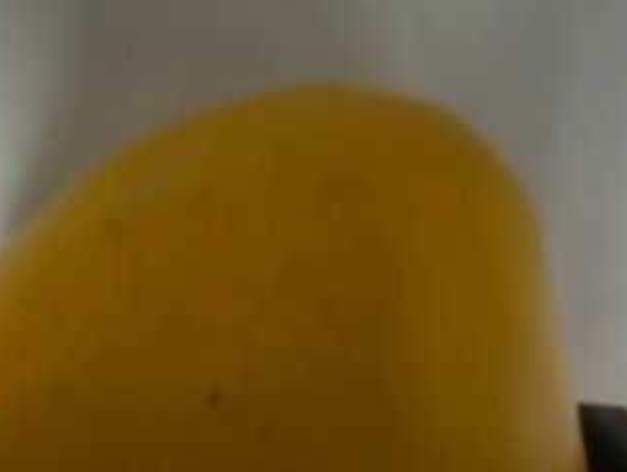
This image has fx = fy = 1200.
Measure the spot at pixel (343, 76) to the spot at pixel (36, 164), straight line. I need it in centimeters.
3.2 centimeters

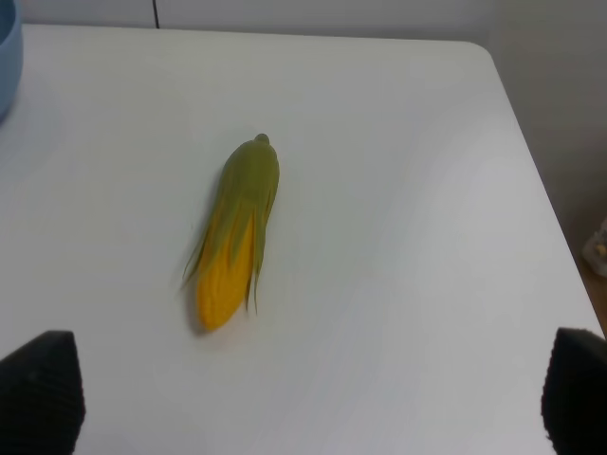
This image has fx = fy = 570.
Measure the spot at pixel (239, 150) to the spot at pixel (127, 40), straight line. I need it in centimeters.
24.1 centimeters

